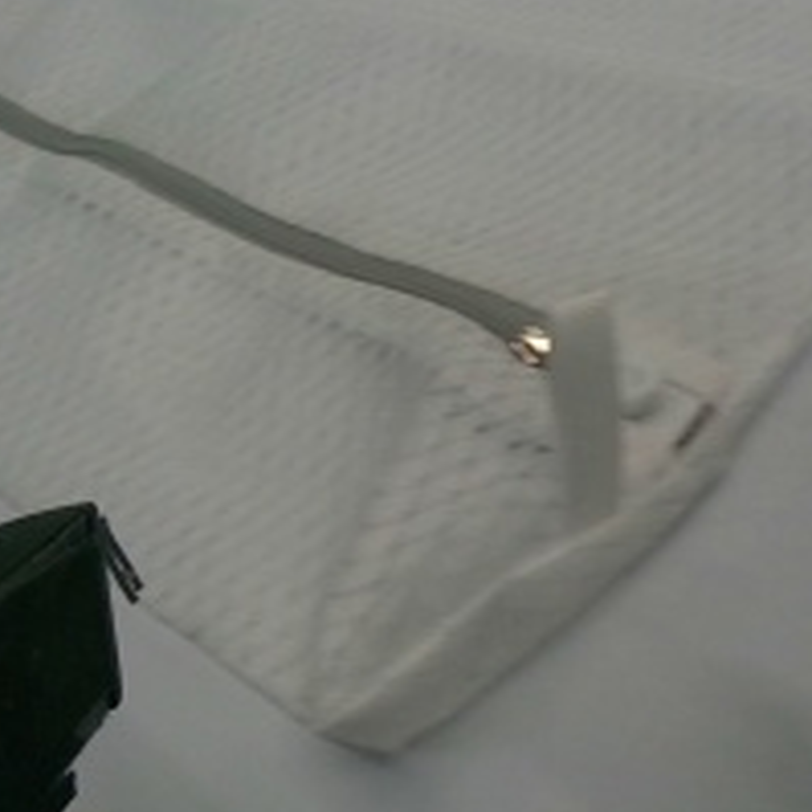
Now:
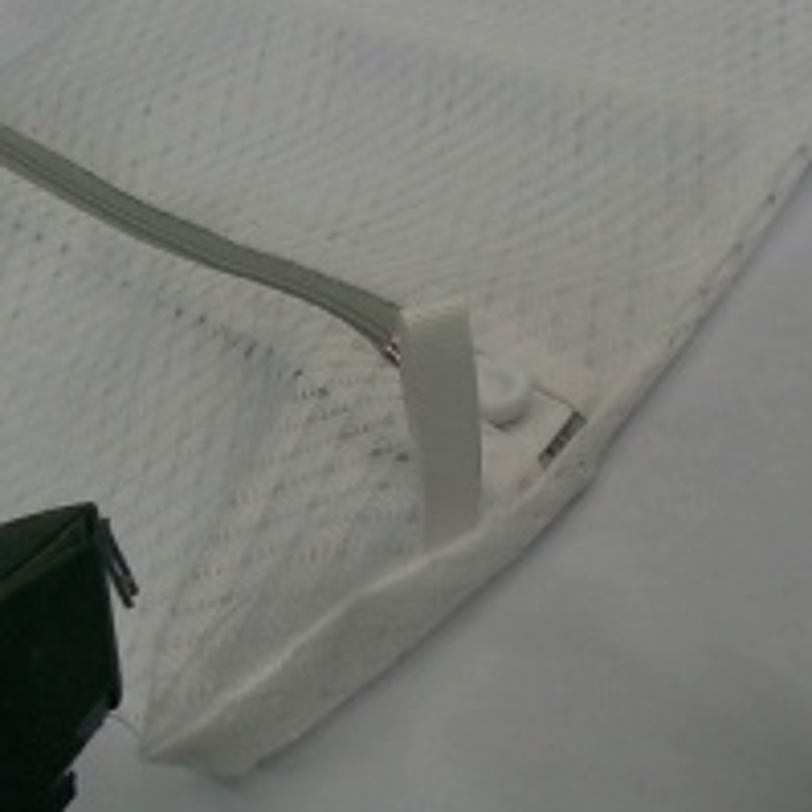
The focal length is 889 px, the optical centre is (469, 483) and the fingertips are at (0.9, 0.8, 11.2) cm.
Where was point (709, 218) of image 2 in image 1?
out of view
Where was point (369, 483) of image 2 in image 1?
[509, 474]
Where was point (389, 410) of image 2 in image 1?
[525, 404]
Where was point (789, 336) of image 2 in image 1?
out of view
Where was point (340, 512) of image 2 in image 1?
[483, 501]
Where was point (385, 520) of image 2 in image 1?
[527, 508]
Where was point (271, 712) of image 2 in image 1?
[424, 690]
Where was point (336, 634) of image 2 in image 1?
[483, 617]
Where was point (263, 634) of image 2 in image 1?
[416, 616]
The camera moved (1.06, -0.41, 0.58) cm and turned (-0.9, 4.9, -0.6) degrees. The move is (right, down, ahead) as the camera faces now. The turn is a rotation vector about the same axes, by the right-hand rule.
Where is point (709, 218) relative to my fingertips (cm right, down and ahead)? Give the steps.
Same point in image 1: out of view, so can't triangulate
Depth ≈ 18.2 cm
Right of the camera = (x - centre x) × depth / focal length = (709 - 469) × 18.2 / 889 = 4.9 cm
Down from the camera = (y - centre y) × depth / focal length = (218 - 483) × 18.2 / 889 = -5.4 cm
From the fingertips = (right, down, depth) - fingertips = (4.9, -5.4, 18.2) - (0.9, 0.8, 11.2) = (4.0, -6.2, 7.0) cm
Would closing now pinch that exact spot? no
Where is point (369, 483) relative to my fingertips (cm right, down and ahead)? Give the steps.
Same point in image 1: (509, 474)
Lens distortion: small
Corrected for the turn = (509, 474) rotated by (0.9, -4.9, 0.6) degrees = (433, 460)
Disparity in x = 433 - 369 = 64 px
Pixels from centre = 433 - 469 = -36 px
Depth = (focal length × move right - pixels from centre × move ahead) / disparity = (889 × 1.06 - (-36) × 0.58) / 64 = (942.34 - (-20.88)) / 64 = 963.22 / 64 = 15.1 cm
Right of the camera = (x - centre x) × depth / focal length = (369 - 469) × 15.1 / 889 = -1.7 cm
Down from the camera = (y - centre y) × depth / focal length = (483 - 483) × 15.1 / 889 = 0.0 cm
From the fingertips = (right, down, depth) - fingertips = (-1.7, 0.0, 15.1) - (0.9, 0.8, 11.2) = (-2.6, -0.8, 3.9) cm
Would closing now pinch that exact spot? no
